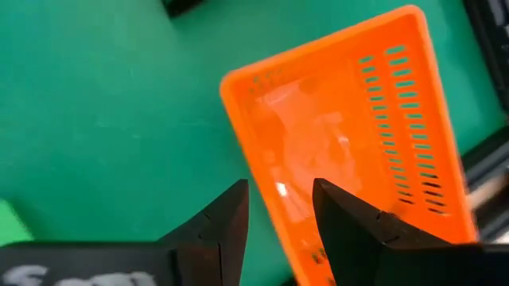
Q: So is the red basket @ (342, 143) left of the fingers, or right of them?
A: Right.
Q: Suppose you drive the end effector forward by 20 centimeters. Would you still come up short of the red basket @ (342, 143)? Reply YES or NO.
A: NO.
